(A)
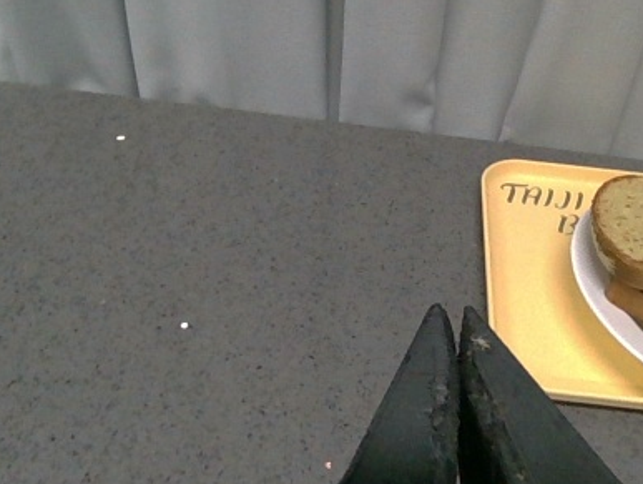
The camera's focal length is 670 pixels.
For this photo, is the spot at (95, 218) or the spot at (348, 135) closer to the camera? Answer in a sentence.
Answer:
In the depth comparison of the spot at (95, 218) and the spot at (348, 135), the closer one is the spot at (95, 218).
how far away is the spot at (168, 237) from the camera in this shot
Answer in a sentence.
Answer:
The image puts the spot at (168, 237) at a depth of 46.8 cm.
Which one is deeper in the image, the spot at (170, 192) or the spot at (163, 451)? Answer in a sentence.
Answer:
As for the spot at (163, 451) and the spot at (170, 192), the farther away is the spot at (170, 192).
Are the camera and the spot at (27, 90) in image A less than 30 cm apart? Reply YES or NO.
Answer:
NO.
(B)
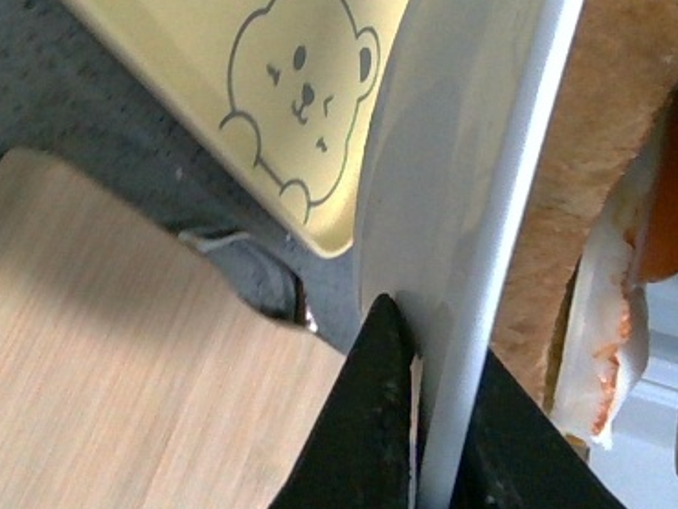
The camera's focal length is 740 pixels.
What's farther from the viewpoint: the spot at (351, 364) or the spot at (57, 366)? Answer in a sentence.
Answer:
Given the spot at (351, 364) and the spot at (57, 366), the farther one from the lens is the spot at (57, 366).
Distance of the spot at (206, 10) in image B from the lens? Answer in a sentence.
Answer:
Looking through the camera, the spot at (206, 10) in image B is about 21.3 cm away.
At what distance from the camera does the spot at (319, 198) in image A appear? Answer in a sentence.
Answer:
The spot at (319, 198) in image A sits 50.4 cm from the camera.
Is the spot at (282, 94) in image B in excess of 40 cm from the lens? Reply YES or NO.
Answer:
NO.
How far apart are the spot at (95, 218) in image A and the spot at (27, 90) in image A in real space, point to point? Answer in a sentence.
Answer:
The direct distance between the spot at (95, 218) in image A and the spot at (27, 90) in image A works out to 21.6 cm.
